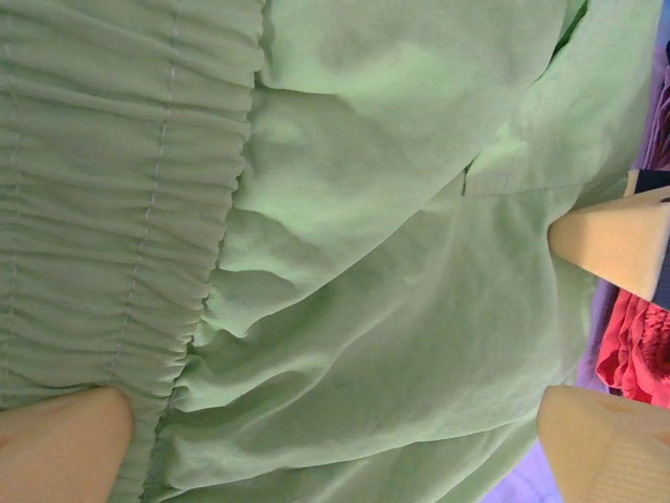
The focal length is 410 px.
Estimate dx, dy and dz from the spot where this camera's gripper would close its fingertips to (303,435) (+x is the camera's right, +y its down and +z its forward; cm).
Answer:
(-0.9, 2.1, 3.3)

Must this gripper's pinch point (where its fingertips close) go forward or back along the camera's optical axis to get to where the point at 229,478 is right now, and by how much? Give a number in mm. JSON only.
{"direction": "forward", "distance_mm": 21}

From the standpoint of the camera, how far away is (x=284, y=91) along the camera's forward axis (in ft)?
0.331

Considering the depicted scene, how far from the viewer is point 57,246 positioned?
3.18 inches

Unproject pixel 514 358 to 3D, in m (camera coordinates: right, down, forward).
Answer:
(0.083, 0.047, 0.183)

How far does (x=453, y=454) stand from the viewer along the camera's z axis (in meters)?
0.183

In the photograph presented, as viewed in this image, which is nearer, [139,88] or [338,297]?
[139,88]

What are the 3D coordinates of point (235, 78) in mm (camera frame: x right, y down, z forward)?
(-20, -38, 89)

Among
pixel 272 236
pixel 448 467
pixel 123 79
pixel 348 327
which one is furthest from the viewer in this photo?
pixel 448 467

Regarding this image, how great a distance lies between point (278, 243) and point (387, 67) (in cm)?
5.5

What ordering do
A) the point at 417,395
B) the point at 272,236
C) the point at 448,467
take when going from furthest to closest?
the point at 448,467 > the point at 417,395 > the point at 272,236

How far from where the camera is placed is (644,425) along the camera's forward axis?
70mm

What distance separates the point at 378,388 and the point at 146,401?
0.079 meters

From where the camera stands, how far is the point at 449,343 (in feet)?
0.552

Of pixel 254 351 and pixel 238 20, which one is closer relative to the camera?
pixel 238 20

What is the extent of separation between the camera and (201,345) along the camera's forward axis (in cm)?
10.4

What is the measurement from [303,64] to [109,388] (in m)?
0.085

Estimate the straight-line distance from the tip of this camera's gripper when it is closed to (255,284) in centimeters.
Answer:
3.5

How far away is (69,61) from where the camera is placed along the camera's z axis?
74mm

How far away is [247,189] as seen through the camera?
0.099 m

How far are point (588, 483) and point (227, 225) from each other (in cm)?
9.1

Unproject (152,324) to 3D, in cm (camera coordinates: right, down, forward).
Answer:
(-4.0, 1.6, 9.2)

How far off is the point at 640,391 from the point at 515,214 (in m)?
0.228

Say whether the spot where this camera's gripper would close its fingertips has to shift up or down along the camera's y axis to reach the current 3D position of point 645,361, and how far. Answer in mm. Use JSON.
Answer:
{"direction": "down", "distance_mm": 47}

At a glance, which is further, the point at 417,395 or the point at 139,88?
the point at 417,395

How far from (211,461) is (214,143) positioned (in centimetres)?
8.2

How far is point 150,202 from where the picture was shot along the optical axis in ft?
0.286
